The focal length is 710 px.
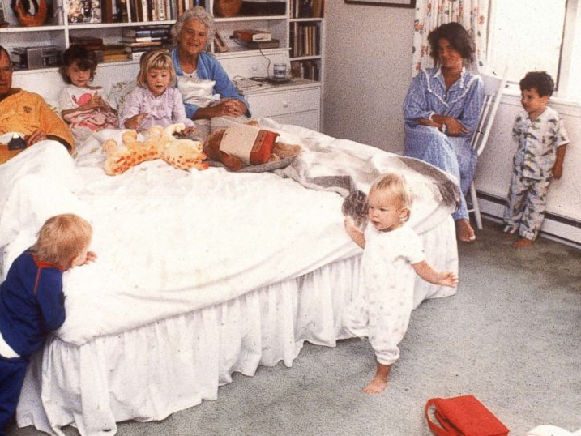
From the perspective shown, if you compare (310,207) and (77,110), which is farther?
(77,110)

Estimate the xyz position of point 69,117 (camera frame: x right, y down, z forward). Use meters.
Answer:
(-1.22, -0.55, 3.85)

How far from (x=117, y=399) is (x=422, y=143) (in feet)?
7.84

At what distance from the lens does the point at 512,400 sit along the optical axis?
2611mm

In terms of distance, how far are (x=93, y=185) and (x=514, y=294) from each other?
6.69ft

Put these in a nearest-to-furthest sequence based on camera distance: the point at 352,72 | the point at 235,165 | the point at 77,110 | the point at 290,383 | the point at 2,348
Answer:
the point at 2,348, the point at 290,383, the point at 235,165, the point at 77,110, the point at 352,72

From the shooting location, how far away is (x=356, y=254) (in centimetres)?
295

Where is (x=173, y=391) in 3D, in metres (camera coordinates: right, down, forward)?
(-0.41, 0.61, 2.51)

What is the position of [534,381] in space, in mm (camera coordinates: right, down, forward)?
(921, 617, 2739)

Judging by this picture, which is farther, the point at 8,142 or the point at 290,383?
the point at 8,142

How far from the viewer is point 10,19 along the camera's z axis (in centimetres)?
407

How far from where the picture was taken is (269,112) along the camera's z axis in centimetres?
486

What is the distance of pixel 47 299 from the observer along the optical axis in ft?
6.93

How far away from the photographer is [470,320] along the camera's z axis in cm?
322

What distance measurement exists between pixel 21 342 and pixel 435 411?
4.63 feet

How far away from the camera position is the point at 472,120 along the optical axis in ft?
13.5

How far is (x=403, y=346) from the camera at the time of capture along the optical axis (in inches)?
118

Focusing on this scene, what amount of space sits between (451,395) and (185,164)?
1511 millimetres

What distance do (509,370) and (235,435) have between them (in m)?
1.13

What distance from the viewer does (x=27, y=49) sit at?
13.0 feet

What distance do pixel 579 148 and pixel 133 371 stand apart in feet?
9.37

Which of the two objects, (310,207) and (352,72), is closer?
(310,207)

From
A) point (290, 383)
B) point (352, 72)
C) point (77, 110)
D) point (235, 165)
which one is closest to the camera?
point (290, 383)
